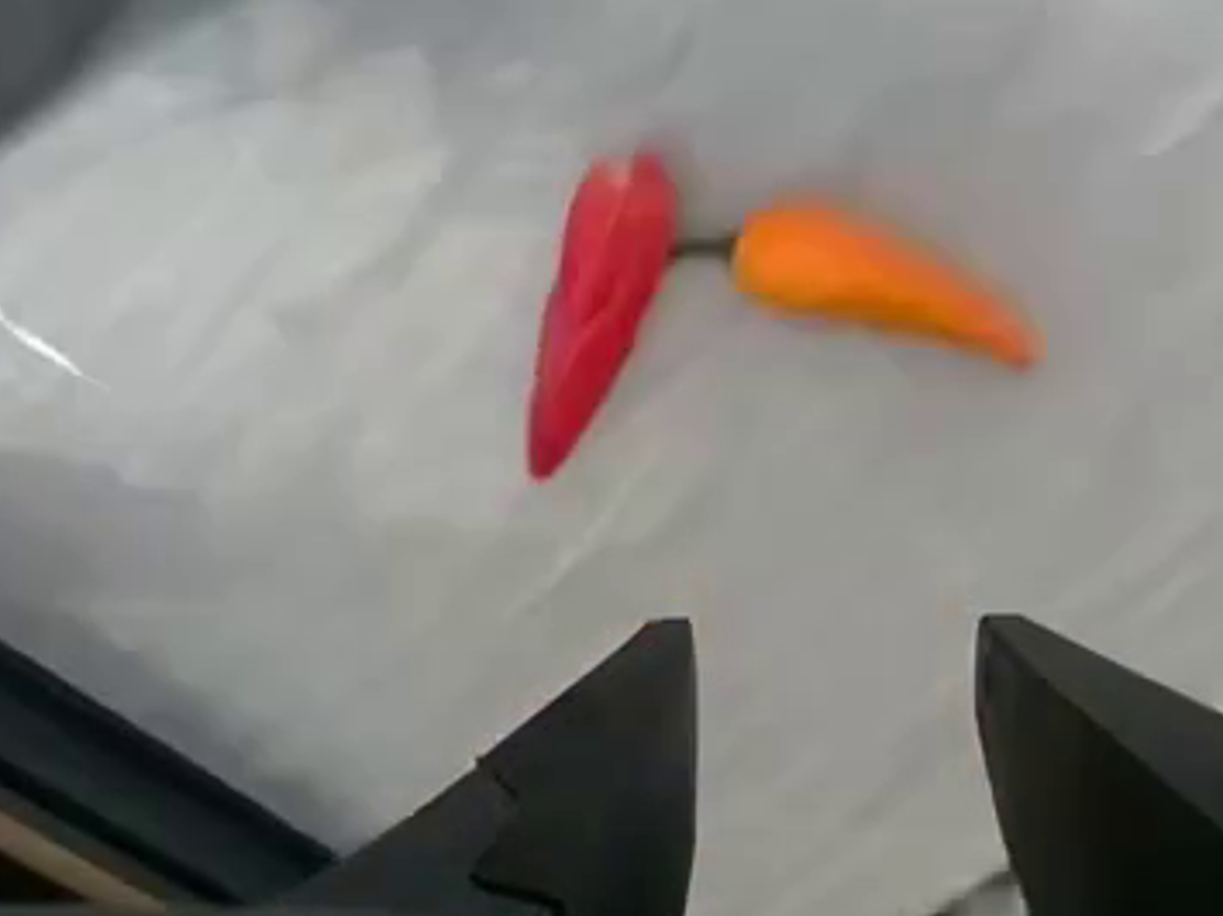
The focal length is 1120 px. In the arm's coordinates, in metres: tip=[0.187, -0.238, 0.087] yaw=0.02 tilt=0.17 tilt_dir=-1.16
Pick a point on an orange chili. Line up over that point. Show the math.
Orange chili: at (880, 273)
Where the gripper would land: (753, 349)
Gap right in the picture: about 0.017 m
Gap up in the picture: about 0.017 m
Picture right, in the arm's axes = (cos(yaw), sin(yaw)) = (cos(0.02), sin(0.02)) = (1.000, 0.020)
Picture up, in the arm's axes = (-sin(yaw), cos(yaw)) = (-0.020, 1.000)
Move = gap right * picture right + gap up * picture up = 0.017 * (1.000, 0.020) + 0.017 * (-0.020, 1.000) = (0.017, 0.017) m
Goal = tip + move = (0.187, -0.238) + (0.017, 0.017) = (0.204, -0.221) m
Length of the move = sqrt(0.017^2 + 0.017^2) = 0.024 m
Lined up before the move (within 0.02 m)? 0.024 >= 0.02, so no
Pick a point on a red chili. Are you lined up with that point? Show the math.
Red chili: at (601, 308)
Where the gripper would land: (753, 349)
Gap right in the picture: about -0.024 m
Gap up in the picture: about 0.012 m
Picture right, in the arm's axes = (cos(yaw), sin(yaw)) = (cos(0.02), sin(0.02)) = (1.000, 0.020)
Picture up, in the arm's axes = (-sin(yaw), cos(yaw)) = (-0.020, 1.000)
Move = gap right * picture right + gap up * picture up = -0.024 * (1.000, 0.020) + 0.012 * (-0.020, 1.000) = (-0.024, 0.012) m
Goal = tip + move = (0.187, -0.238) + (-0.024, 0.012) = (0.163, -0.226) m
Length of the move = sqrt((-0.024)^2 + 0.012^2) = 0.027 m
Lined up (within 0.02 m)? 0.027 >= 0.02, so no
